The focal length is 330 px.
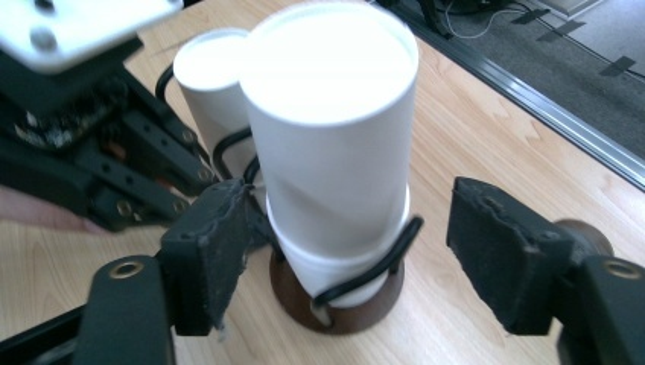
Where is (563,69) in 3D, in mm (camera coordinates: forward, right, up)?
(1315, 975, 459)

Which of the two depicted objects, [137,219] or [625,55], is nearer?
[137,219]

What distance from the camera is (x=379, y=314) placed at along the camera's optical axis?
242 millimetres

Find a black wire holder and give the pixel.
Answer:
(365,274)

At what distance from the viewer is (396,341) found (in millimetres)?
244

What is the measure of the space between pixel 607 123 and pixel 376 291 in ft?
4.50

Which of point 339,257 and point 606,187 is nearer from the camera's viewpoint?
point 339,257

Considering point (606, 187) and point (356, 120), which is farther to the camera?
point (606, 187)

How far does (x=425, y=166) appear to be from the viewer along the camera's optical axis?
31.8cm

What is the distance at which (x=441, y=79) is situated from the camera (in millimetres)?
377

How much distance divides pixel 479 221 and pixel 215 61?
6.89 inches

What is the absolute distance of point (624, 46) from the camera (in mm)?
1348

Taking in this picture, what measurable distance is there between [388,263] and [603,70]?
1647mm

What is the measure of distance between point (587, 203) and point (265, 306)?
0.29 meters

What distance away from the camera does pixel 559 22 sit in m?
1.46

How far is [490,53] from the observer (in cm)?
138.4

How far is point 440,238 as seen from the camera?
281 millimetres

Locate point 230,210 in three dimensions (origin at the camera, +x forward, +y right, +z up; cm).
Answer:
(8.0, -2.2, -0.7)
